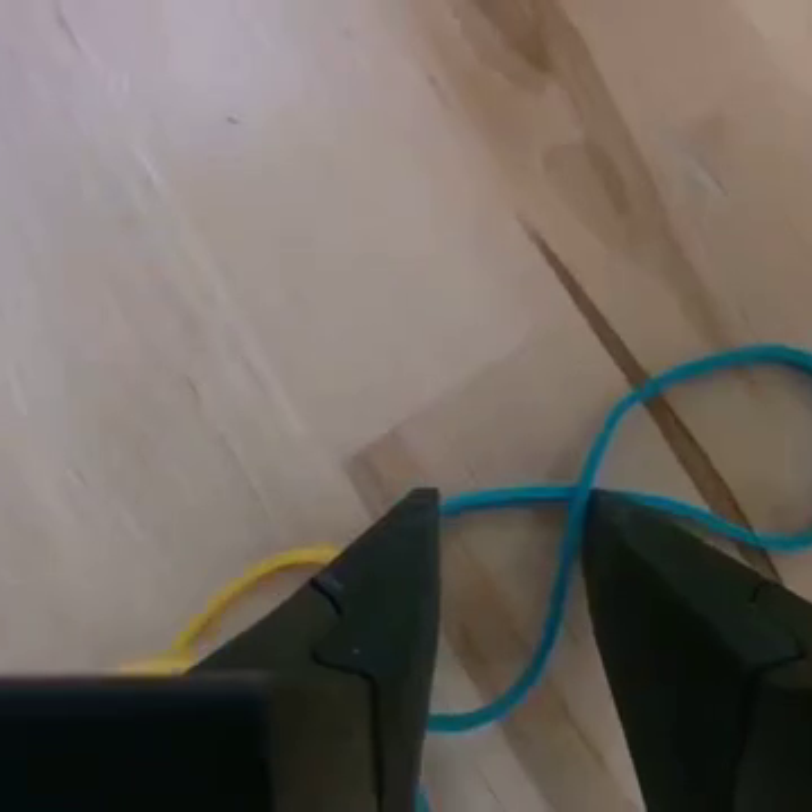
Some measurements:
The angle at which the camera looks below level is 77 degrees.
